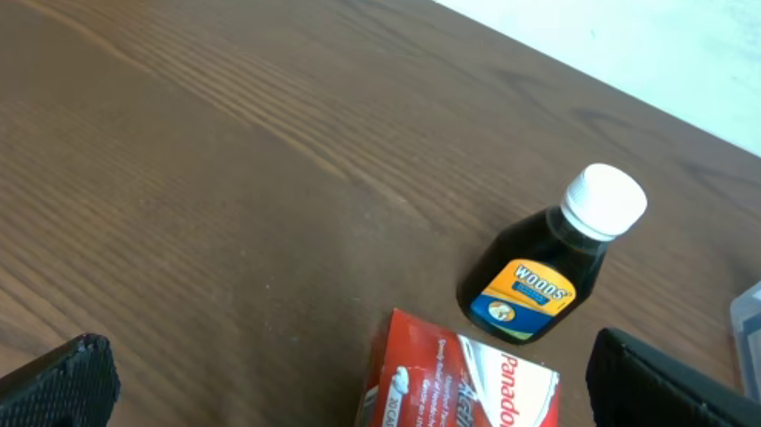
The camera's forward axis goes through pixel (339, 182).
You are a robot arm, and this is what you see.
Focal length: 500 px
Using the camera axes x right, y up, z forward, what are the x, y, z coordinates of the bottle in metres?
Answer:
(0.093, -0.049, 0.247)
